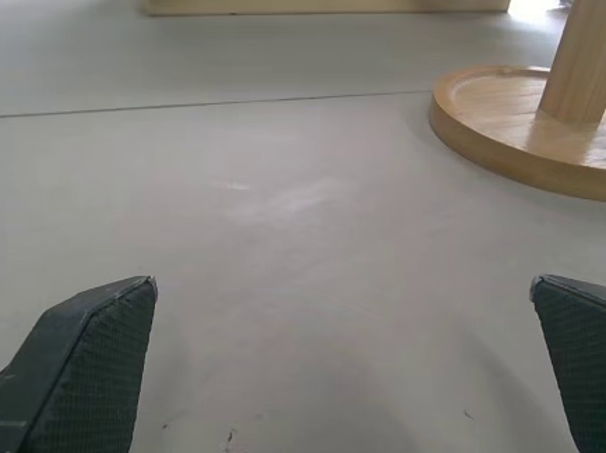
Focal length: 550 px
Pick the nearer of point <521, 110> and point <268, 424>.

point <268, 424>

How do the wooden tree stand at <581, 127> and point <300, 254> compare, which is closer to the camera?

point <300, 254>

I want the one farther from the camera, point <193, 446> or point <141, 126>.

point <141, 126>

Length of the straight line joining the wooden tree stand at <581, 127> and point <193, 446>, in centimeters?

approximately 21 centimetres

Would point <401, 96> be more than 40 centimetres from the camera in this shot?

no

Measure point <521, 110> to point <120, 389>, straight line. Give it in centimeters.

approximately 22 centimetres

